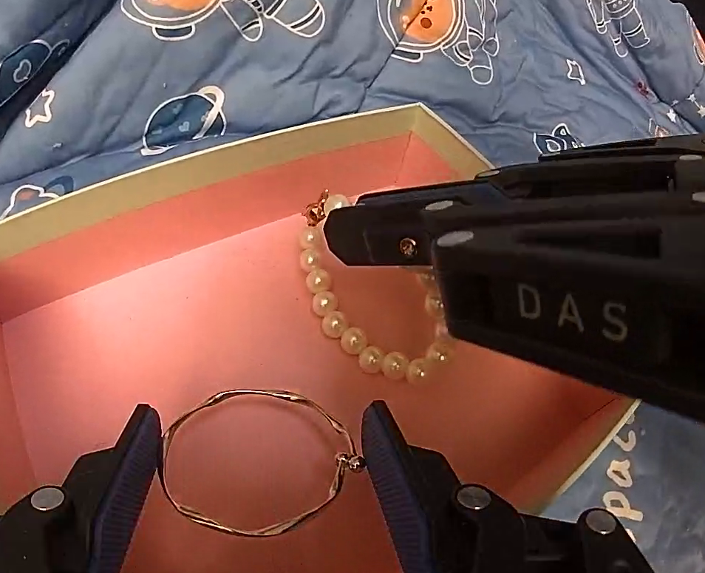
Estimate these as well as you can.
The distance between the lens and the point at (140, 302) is 16 centimetres.
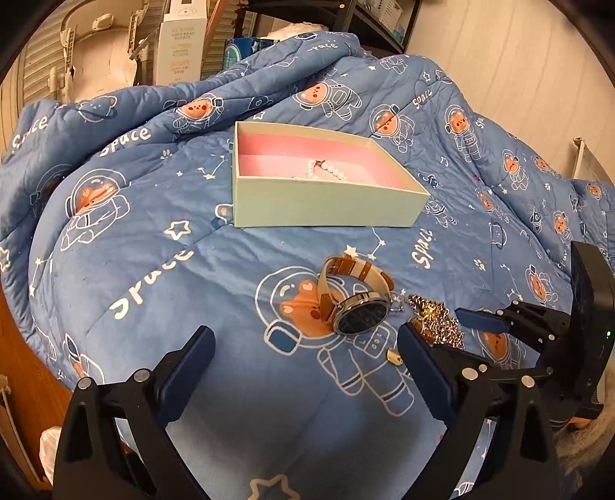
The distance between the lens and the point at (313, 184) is 18 centimetres.
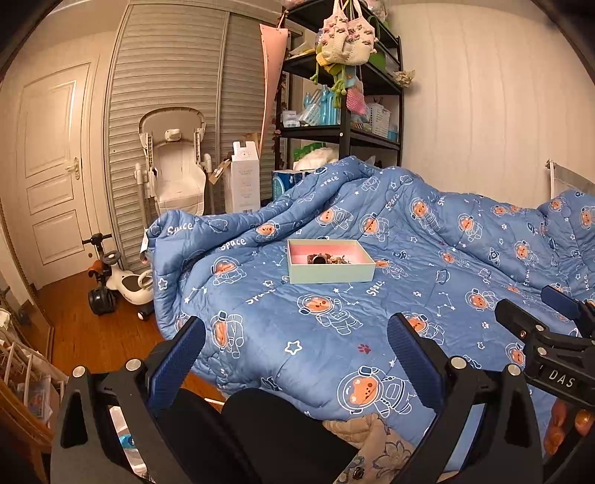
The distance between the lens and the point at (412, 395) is 24 centimetres.
